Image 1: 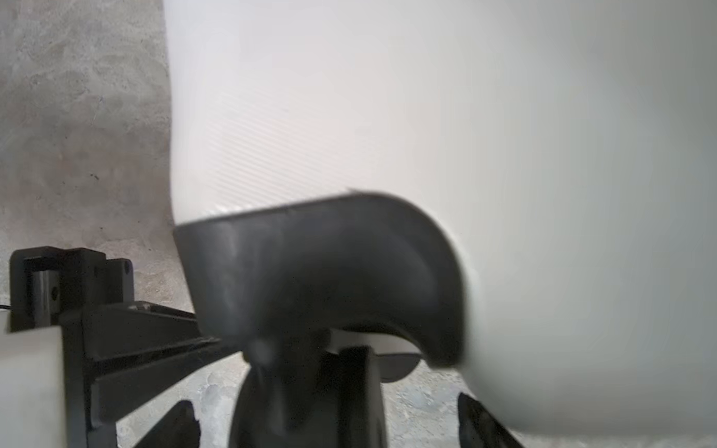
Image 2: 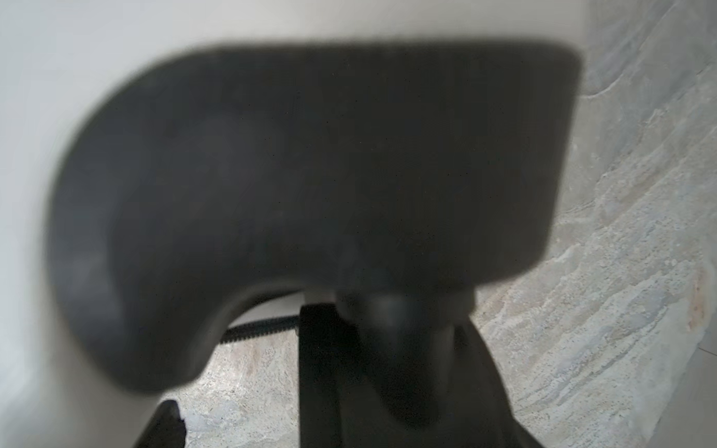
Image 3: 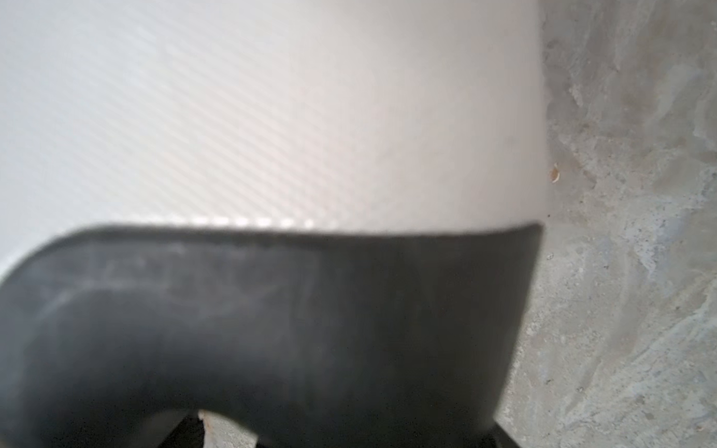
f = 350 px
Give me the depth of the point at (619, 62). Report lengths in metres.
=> 0.254
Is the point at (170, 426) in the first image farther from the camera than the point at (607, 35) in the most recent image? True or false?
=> false
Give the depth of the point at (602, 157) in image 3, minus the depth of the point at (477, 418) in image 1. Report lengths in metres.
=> 0.173
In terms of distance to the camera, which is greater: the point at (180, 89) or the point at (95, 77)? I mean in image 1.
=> point at (95, 77)
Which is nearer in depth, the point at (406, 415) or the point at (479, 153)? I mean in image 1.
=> point at (479, 153)
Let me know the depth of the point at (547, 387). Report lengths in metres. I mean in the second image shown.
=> 0.339
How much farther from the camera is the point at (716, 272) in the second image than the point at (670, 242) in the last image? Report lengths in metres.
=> 0.102
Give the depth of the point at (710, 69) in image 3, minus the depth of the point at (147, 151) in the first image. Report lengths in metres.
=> -0.044
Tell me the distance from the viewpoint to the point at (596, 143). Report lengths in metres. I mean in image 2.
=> 0.316
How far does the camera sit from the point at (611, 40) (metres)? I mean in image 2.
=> 0.306
